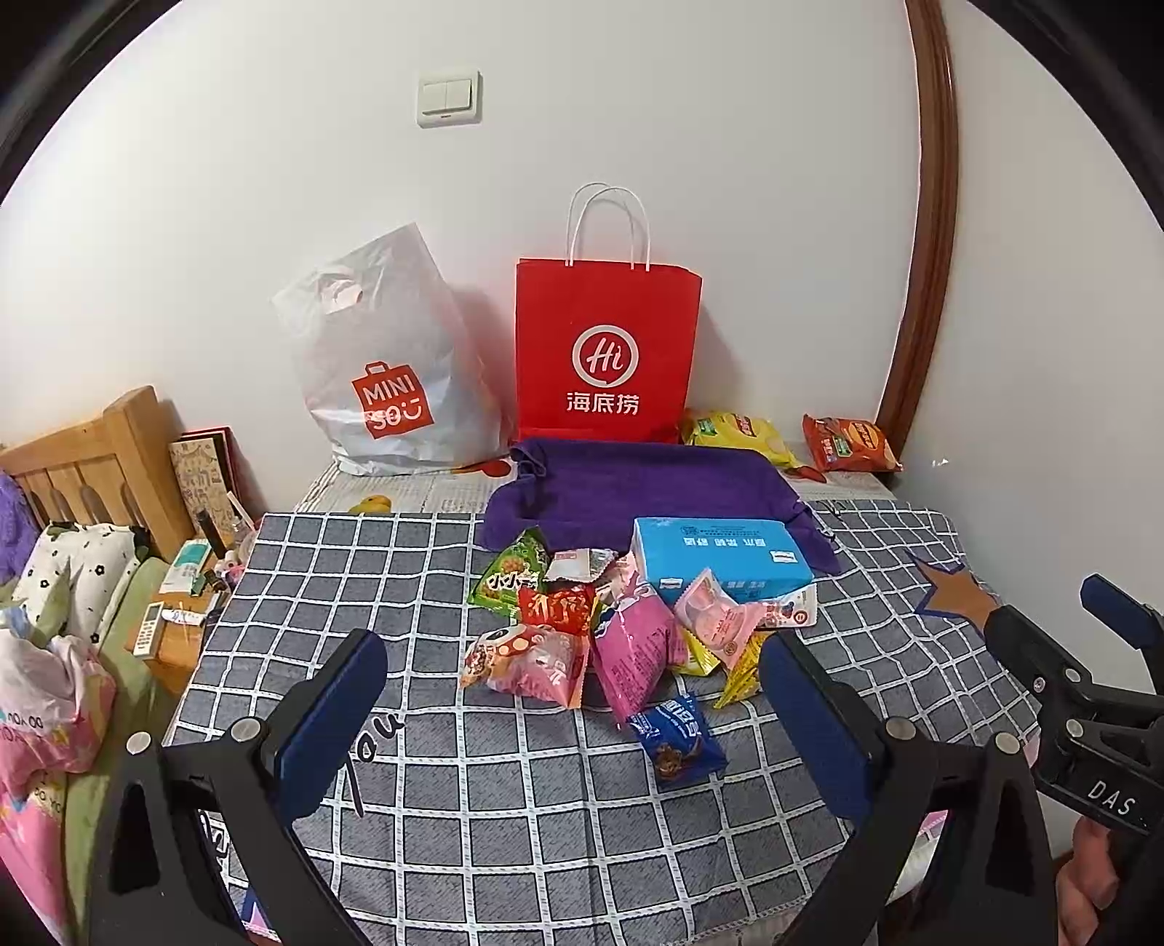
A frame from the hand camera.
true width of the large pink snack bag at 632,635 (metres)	0.054
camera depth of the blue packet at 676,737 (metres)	0.257
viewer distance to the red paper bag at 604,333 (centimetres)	52.7
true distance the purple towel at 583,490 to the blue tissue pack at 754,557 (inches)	9.6
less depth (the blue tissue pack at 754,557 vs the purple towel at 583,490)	blue tissue pack
